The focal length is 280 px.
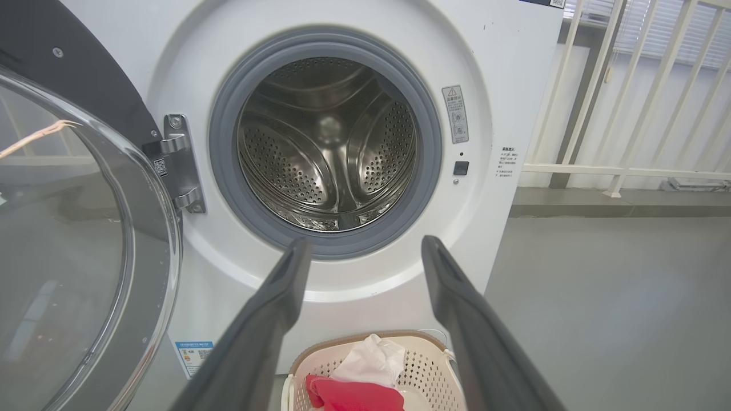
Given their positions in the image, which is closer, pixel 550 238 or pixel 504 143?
pixel 504 143

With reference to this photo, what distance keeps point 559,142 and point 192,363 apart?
1.707 metres

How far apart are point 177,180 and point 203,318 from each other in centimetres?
26.9

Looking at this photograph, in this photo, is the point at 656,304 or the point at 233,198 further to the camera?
the point at 656,304

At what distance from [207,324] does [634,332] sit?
3.852 ft

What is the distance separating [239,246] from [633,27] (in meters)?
1.806

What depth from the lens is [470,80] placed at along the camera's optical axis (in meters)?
0.375

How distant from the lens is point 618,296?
0.973 m

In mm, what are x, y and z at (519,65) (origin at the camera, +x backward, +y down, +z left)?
(-352, -199, -198)

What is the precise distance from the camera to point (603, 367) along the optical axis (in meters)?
0.696

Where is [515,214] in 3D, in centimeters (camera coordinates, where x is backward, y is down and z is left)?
(-141.0, -2.1, -75.9)

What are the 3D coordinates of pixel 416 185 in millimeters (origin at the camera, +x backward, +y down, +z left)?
(-460, -55, -81)

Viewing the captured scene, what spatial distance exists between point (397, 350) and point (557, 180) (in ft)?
4.687

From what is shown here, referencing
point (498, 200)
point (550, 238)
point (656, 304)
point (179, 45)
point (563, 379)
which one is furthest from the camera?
point (550, 238)

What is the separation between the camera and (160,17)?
0.951 ft

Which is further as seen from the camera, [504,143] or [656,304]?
[656,304]

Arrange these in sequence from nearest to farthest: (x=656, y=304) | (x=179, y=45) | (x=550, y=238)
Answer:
1. (x=179, y=45)
2. (x=656, y=304)
3. (x=550, y=238)

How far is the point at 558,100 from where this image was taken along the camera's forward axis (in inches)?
50.72

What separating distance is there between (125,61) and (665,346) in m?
1.377

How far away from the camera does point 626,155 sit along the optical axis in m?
1.398

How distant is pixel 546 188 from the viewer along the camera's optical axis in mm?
1522

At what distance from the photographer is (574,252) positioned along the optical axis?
123.8 cm

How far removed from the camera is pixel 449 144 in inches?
16.59
